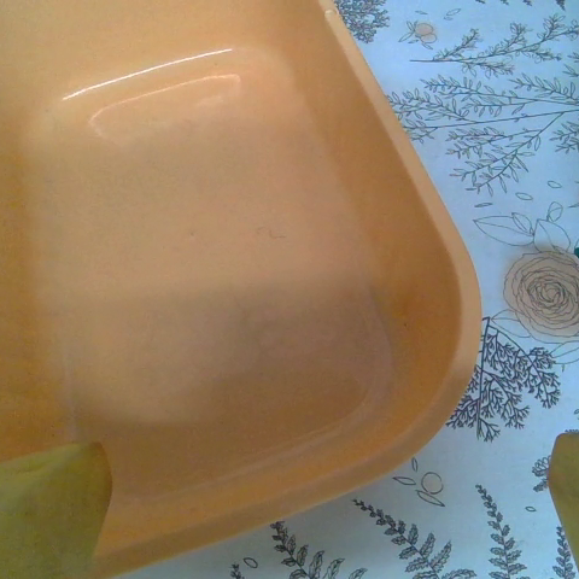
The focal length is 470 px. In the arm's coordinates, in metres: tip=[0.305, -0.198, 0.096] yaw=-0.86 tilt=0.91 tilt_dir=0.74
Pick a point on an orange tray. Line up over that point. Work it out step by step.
Orange tray: pixel (200, 265)
Spot straight below the gripper: (330, 470)
Offset right in the image ~ -0.056 m
Offset up in the image ~ 0.090 m
Image right, in the arm's axes = (cos(yaw), sin(yaw)) = (cos(-0.86), sin(-0.86)) = (0.652, -0.758)
Image up, in the arm's axes = (-sin(yaw), cos(yaw)) = (0.758, 0.652)
Move = offset right * image right + offset up * image up = -0.056 * (0.652, -0.758) + 0.090 * (0.758, 0.652) = (0.032, 0.101) m
Goal = tip + move = (0.305, -0.198) + (0.032, 0.101) = (0.337, -0.097) m
Length of the move = sqrt(0.032**2 + 0.101**2) = 0.106 m
Lined up to begin with (within 0.02 m)? 0.106 >= 0.02, so no
